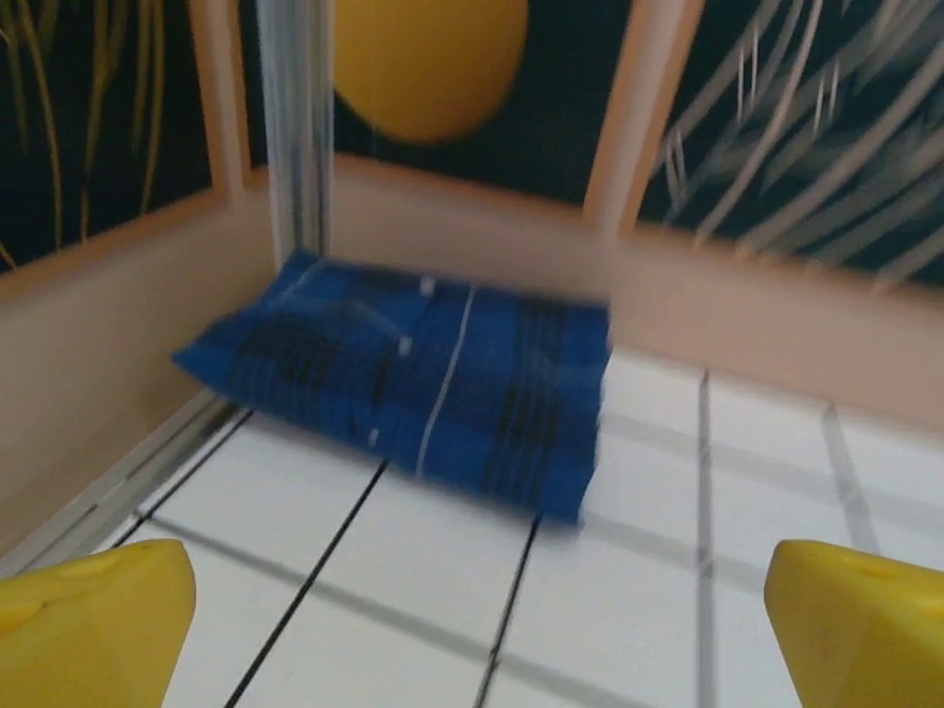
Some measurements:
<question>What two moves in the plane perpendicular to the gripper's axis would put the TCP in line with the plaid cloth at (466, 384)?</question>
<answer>Move the gripper 0.4 cm left and 9.9 cm down.</answer>
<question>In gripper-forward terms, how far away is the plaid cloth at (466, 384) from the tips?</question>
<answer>24.0 cm forward.</answer>
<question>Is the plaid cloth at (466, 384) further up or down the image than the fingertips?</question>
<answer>The plaid cloth at (466, 384) is further up in the image.</answer>
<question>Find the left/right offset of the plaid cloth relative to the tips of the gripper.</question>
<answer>Just about 0.4 cm left.</answer>
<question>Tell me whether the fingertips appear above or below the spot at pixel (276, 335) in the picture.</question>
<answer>In the picture, the fingertips are below the spot at pixel (276, 335).</answer>
